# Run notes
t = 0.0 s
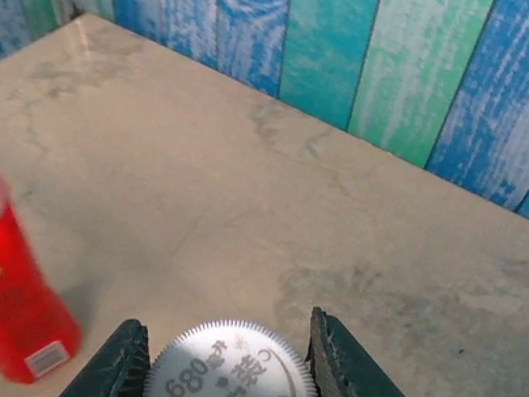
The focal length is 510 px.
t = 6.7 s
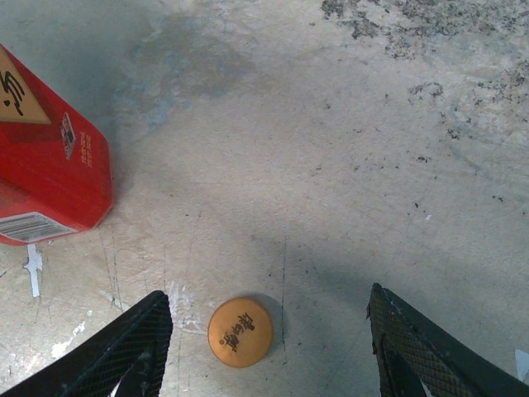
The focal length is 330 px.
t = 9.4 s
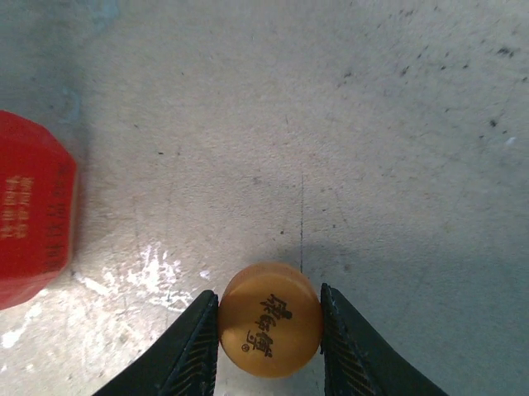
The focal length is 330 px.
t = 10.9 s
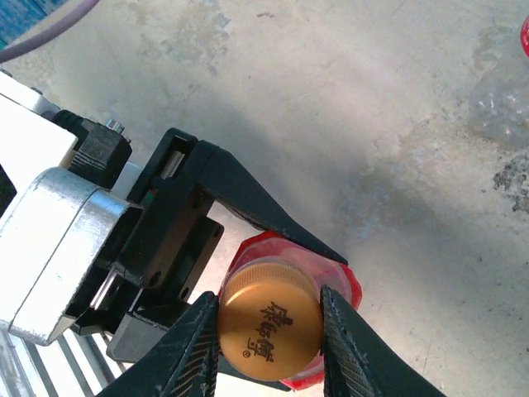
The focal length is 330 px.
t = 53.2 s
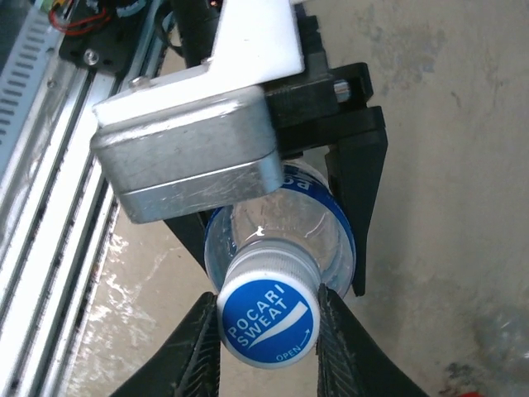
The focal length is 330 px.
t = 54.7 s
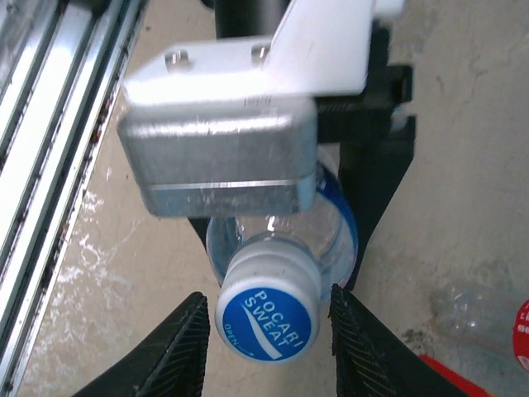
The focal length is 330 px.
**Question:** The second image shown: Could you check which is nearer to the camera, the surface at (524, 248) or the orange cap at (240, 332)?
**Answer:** orange cap at (240, 332)

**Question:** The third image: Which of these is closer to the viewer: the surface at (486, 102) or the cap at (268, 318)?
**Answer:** cap at (268, 318)

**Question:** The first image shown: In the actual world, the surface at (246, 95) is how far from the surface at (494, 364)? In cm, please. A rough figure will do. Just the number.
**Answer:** 37

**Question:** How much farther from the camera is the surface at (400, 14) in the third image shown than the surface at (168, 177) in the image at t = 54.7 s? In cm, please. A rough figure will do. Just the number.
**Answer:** 6

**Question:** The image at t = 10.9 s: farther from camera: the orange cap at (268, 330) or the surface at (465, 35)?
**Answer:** surface at (465, 35)

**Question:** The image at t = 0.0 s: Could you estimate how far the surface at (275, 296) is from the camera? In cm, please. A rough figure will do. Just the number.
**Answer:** 44

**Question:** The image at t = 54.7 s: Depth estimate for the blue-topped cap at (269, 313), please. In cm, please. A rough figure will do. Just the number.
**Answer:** 9

